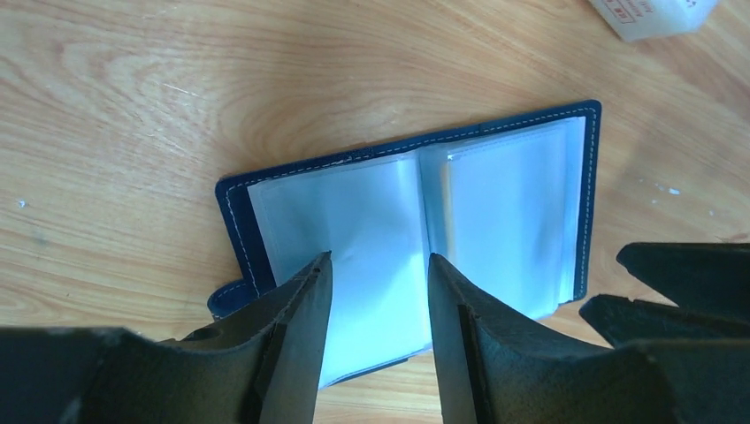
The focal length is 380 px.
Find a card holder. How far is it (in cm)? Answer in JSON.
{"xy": [472, 193], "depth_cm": 15.6}
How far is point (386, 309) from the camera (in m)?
0.167
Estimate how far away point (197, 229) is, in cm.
13.8
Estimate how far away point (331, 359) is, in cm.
16.7
